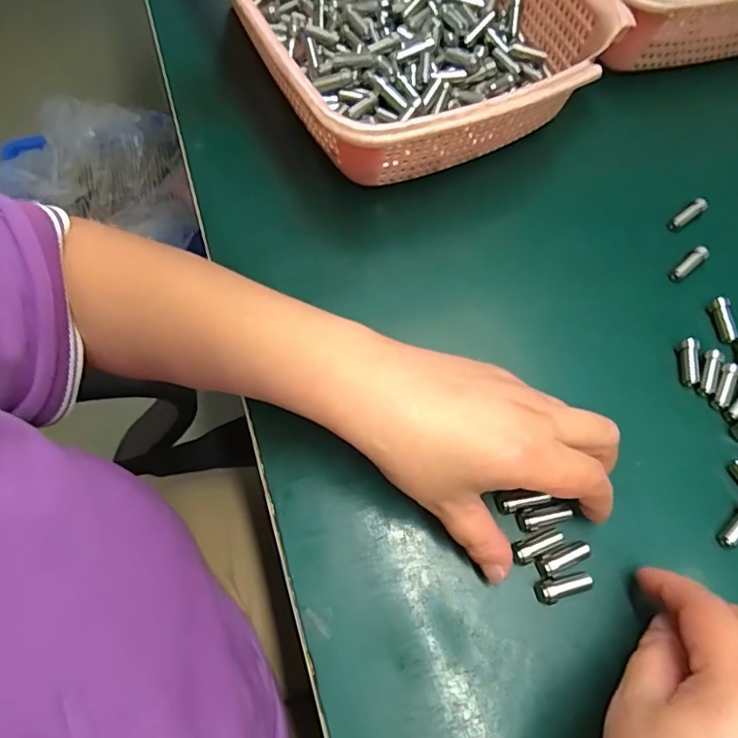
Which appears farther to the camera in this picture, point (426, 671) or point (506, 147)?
point (506, 147)

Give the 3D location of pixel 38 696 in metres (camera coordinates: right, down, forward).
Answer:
(-0.115, 0.114, 0.191)

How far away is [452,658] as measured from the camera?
26.2 centimetres

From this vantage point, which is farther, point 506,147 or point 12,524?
point 506,147

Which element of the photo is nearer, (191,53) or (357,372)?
(357,372)

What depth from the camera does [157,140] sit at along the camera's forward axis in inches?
41.50

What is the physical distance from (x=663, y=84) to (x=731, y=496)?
312mm

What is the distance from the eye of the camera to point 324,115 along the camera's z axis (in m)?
0.299

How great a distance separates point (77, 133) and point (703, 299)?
3.690 feet

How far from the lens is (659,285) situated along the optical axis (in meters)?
0.350

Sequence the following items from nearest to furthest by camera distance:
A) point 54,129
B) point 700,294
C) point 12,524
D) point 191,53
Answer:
point 12,524, point 700,294, point 191,53, point 54,129

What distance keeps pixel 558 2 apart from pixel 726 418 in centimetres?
30.2

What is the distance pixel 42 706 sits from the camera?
190 millimetres

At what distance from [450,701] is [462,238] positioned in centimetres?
26.0

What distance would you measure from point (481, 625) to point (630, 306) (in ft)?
0.697

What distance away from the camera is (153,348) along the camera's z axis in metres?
0.261

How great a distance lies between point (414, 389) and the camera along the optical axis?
9.36 inches

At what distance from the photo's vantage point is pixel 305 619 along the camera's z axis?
26.7cm

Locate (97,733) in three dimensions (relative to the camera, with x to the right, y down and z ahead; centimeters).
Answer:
(-9.9, 13.3, 20.0)

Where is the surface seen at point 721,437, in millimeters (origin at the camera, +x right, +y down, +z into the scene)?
(200, 39, 311)

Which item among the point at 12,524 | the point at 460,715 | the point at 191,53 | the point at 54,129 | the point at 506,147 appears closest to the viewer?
the point at 12,524

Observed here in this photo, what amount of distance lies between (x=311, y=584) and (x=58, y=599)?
11.2 centimetres

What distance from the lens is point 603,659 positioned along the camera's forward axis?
0.263m
